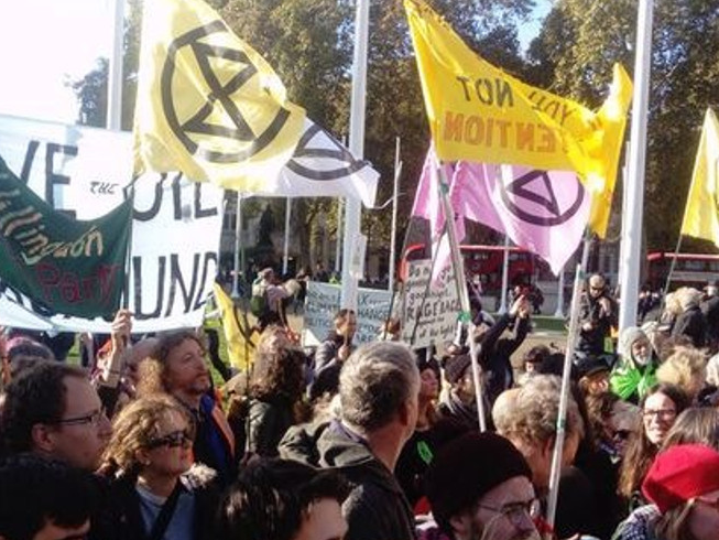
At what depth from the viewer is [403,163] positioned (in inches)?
1547

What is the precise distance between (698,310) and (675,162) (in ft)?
53.9

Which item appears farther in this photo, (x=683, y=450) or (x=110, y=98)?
(x=110, y=98)

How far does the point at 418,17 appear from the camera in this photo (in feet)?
22.9

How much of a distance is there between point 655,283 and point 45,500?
41079mm

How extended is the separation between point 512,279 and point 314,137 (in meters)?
36.5

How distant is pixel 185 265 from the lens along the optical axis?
7.42m

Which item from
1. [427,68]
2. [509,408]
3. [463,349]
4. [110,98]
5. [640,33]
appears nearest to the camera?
[509,408]

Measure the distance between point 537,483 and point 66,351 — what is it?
30.8 ft

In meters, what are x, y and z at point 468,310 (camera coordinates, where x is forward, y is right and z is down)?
(6.32, 0.54, 0.20)

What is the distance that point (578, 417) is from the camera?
5229 mm

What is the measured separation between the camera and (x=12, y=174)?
20.3 feet

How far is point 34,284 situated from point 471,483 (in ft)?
10.3

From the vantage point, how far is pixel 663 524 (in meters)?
3.60

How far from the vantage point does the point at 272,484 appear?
9.35 feet

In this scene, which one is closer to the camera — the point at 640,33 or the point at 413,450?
the point at 413,450

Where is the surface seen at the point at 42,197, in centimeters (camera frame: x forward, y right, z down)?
(683, -172, -39)

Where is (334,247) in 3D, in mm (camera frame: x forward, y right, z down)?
(57512, -1158, -1017)

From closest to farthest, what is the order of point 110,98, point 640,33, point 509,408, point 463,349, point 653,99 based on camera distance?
point 509,408
point 463,349
point 110,98
point 640,33
point 653,99

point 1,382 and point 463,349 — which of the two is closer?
point 1,382

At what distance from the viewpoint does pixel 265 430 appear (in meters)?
5.69

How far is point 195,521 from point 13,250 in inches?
105

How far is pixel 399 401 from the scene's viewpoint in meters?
4.07
